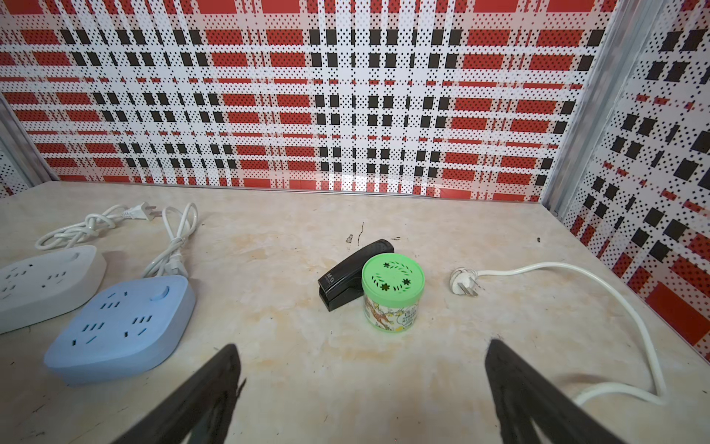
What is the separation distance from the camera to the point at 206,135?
56.6 centimetres

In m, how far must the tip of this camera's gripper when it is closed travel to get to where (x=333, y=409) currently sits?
0.16

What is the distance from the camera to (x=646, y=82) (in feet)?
1.23

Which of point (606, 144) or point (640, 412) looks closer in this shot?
point (640, 412)

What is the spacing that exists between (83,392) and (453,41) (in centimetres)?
63.9

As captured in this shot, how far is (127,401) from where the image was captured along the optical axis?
21.7cm

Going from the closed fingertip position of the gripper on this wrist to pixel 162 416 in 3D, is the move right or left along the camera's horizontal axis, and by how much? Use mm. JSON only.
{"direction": "left", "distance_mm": 48}

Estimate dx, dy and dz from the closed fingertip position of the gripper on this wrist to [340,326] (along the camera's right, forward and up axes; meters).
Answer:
(-0.020, 0.182, -0.064)

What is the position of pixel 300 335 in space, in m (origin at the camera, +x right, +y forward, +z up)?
(-0.063, 0.268, -0.120)

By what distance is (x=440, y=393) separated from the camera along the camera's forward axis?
8.73 inches

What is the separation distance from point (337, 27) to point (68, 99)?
599 mm

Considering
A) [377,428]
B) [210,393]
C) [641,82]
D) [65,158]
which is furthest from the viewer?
[65,158]

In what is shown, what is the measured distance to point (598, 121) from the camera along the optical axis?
43.9 centimetres

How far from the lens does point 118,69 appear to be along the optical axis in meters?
0.50

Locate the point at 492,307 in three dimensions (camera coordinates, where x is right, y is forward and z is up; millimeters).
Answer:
(159, 297, -102)

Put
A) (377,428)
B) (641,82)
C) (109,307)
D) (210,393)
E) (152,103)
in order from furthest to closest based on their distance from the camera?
(152,103), (641,82), (109,307), (377,428), (210,393)

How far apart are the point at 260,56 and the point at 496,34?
429 mm

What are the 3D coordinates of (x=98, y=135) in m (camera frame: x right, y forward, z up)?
(-0.604, 0.574, 0.176)

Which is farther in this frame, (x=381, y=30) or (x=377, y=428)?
(x=381, y=30)

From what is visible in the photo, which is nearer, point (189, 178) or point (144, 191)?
point (144, 191)

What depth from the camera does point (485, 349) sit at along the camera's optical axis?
0.836 ft

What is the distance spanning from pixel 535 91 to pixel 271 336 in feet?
1.88

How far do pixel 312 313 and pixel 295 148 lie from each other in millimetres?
387

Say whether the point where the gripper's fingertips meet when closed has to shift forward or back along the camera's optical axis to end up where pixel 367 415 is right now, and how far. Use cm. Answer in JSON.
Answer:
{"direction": "forward", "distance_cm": 11.3}

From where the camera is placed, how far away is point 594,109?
0.43 metres

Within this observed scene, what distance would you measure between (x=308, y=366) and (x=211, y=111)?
53.2cm

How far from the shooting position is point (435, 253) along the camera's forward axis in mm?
379
